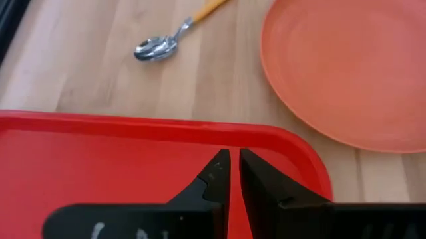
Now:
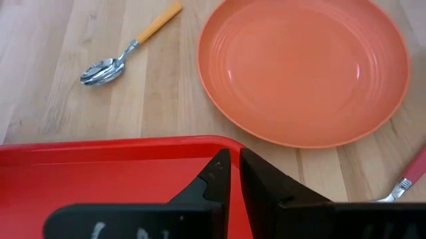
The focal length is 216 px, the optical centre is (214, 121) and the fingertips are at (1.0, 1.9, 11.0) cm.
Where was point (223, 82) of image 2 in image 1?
[283, 72]
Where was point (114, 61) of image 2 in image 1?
[167, 38]
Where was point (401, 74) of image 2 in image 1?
out of view
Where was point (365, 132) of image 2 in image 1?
out of view
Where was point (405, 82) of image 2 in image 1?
out of view
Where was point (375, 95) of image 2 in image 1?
out of view
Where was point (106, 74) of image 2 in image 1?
[159, 51]
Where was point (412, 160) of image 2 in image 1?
out of view
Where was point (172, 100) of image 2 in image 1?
[226, 84]
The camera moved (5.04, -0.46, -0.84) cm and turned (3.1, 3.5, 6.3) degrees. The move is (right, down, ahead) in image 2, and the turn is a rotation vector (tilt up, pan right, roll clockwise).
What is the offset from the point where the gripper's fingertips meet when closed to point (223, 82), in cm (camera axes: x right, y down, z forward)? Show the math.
In image 1: (283, 72)
Lens distortion: small
Corrected for the turn = (283, 72) rotated by (-3.1, -3.5, -6.3) degrees = (263, 79)
Parallax in x = 263 - 223 = 40 px
Pixels from centre = 263 - 214 = 49 px
Depth = (focal length * move right - pixels from centre * move ahead) / parallax = (216 * 5.04 - 49 * (-0.84)) / 40 = (1088.64 - (-41.16)) / 40 = 1129.8 / 40 = 28.2 cm
Right of the camera = (x - centre x) * depth / focal length = (223 - 214) * 28.2 / 216 = 1.2 cm
Down from the camera = (y - centre y) * depth / focal length = (82 - 121) * 28.2 / 216 = -5.1 cm
From the fingertips = (right, down, depth) - fingertips = (1.2, -5.1, 28.2) - (1.0, 1.9, 11.0) = (0.2, -7.0, 17.2) cm
Between the fingers? no
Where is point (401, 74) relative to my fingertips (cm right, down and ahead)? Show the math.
In image 1: out of view, so can't triangulate
Estimated depth ≈ 24.9 cm
Right of the camera ≈ 21.9 cm
Down from the camera ≈ -5.5 cm
From the fingertips = (right, down, depth) - fingertips = (21.9, -5.5, 24.9) - (1.0, 1.9, 11.0) = (20.9, -7.4, 13.9) cm
Between the fingers? no
